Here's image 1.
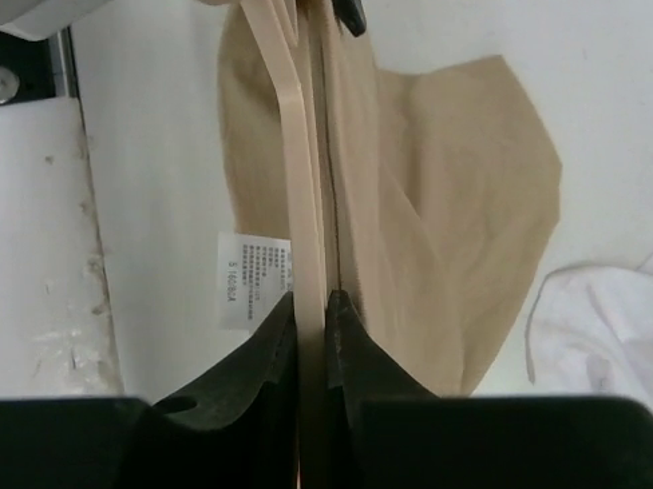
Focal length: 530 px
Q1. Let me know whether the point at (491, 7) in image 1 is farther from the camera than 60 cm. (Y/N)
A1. N

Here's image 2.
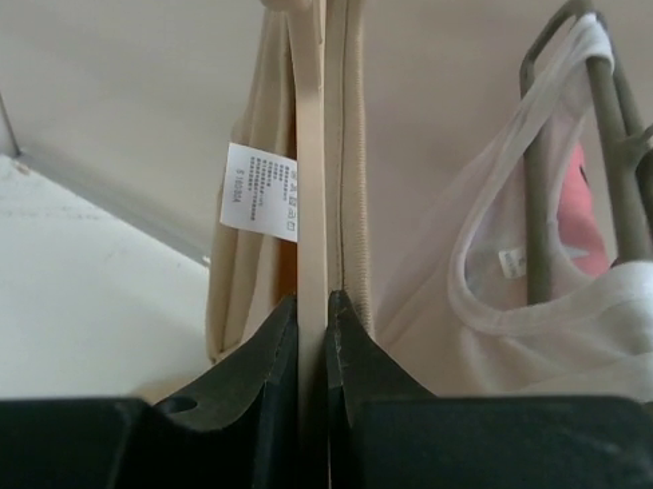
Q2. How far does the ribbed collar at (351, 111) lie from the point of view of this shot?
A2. around 16.3 cm

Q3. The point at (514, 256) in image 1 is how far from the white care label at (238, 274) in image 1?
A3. around 21.8 cm

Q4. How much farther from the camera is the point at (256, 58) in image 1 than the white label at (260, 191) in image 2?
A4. 26.3 cm

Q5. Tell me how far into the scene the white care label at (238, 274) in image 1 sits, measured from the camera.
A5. around 39.8 cm

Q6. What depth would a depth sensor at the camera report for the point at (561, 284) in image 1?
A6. around 42.2 cm

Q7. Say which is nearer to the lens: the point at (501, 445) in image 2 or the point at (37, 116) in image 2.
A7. the point at (501, 445) in image 2

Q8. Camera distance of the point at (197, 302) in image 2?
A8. around 74.5 cm

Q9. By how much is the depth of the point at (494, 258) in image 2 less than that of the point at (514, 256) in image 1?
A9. 12.8 cm

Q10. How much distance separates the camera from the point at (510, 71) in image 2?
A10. around 42.9 cm

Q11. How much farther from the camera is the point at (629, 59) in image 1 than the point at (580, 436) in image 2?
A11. 42.9 cm

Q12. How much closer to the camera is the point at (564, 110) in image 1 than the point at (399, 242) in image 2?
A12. 16.5 cm

